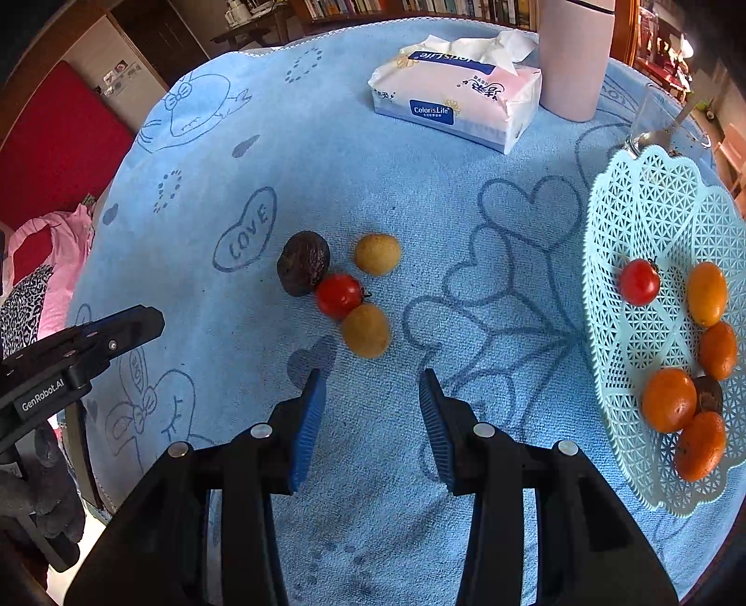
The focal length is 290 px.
Edge to edge, the red cherry tomato at pixel column 338, row 293 spans 27 mm.
The estimated depth of the dark fruit at pixel column 304, row 259 from the camera is 169 mm.
Looking through the camera, the red cherry tomato at pixel column 338, row 293 is about 157 mm away.
